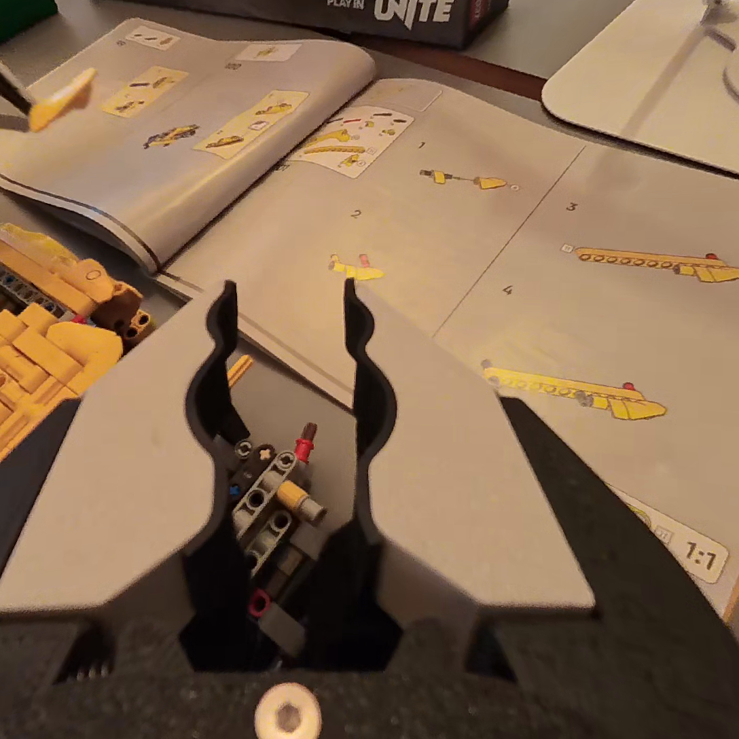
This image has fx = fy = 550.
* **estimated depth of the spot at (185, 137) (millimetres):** 306
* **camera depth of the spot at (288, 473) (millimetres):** 181
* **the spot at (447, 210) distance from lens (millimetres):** 273
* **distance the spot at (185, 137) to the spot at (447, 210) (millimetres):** 162
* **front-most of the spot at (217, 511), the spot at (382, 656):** spot at (217, 511)
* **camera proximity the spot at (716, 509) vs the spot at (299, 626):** spot at (299, 626)
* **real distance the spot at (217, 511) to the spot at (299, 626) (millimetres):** 101
